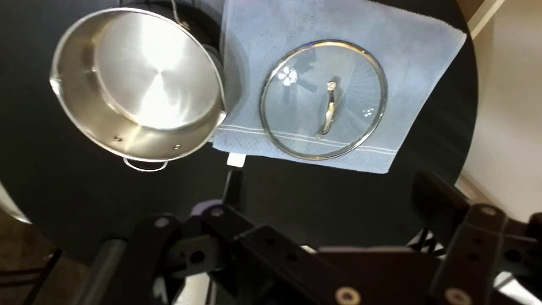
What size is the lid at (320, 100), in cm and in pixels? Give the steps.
Real size ≈ 25.3 cm
Edge pixels: (260, 100), (385, 100)
Size in the image = 385 - 260 = 125 px
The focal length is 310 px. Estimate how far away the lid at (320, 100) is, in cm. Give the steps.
Distance from the camera = focal length * real size / size in the image = 310 * 25.3 / 125 = 62.7 cm
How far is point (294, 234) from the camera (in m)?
0.83
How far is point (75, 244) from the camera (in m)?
0.80
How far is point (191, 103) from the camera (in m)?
0.60
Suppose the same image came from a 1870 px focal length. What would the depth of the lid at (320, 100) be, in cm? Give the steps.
Distance from the camera = focal length * real size / size in the image = 1870 * 25.3 / 125 = 378.5 cm
